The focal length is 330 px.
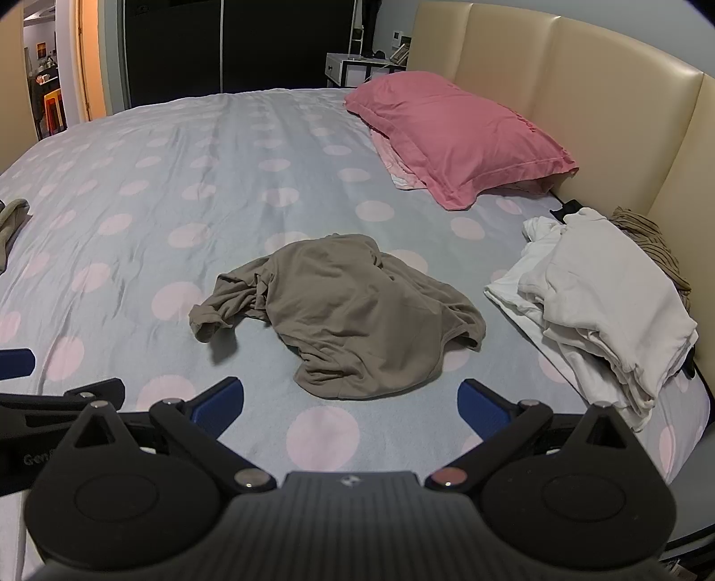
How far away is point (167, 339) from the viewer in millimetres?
354

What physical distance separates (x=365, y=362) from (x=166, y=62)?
2.482 meters

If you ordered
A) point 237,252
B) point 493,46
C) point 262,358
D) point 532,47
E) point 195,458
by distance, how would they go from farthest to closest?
point 493,46 > point 532,47 > point 237,252 > point 262,358 > point 195,458

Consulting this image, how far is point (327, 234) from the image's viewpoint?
51.0 centimetres

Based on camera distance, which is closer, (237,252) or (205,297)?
(205,297)

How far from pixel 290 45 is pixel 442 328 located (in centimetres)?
233.6

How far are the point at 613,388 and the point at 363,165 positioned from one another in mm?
668

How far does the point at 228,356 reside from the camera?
0.351 metres

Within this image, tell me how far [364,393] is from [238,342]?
0.507 ft

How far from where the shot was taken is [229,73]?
71.16 inches

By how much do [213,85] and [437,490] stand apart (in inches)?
100.93

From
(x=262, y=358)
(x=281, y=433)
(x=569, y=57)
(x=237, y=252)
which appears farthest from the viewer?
(x=569, y=57)

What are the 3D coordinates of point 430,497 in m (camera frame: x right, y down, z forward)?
(0.013, 0.033, 0.048)

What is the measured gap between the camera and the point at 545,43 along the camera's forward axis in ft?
2.013

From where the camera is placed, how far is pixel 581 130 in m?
0.620

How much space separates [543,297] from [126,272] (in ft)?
1.952

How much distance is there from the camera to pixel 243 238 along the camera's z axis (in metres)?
0.497

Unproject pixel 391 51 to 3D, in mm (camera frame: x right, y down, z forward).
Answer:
(229, -1570, 1667)

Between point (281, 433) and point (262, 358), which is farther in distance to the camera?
point (262, 358)

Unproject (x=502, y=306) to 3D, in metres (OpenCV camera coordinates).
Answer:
(0.211, 0.009, 0.445)

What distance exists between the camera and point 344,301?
0.373 m

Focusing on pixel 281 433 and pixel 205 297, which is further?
pixel 205 297

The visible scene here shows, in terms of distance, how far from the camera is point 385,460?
0.965 ft
